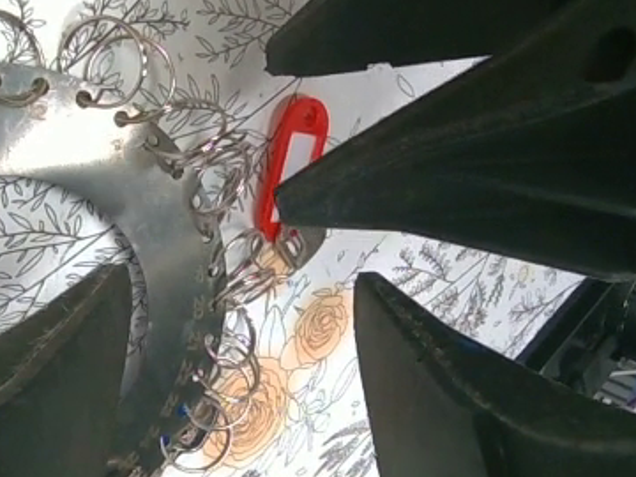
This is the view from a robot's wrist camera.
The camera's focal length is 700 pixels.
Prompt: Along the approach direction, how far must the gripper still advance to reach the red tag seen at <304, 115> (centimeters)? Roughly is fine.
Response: approximately 8 cm

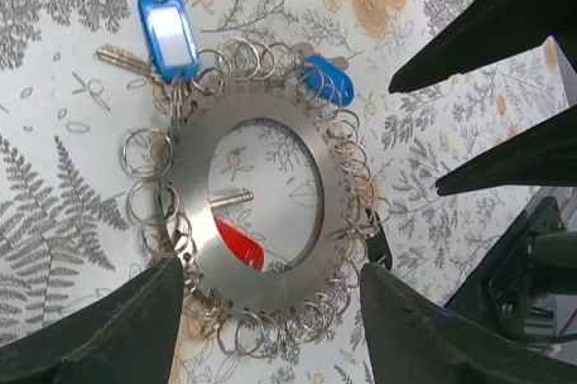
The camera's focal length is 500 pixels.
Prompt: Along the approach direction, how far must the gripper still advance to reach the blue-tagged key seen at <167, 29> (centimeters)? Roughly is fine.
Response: approximately 14 cm

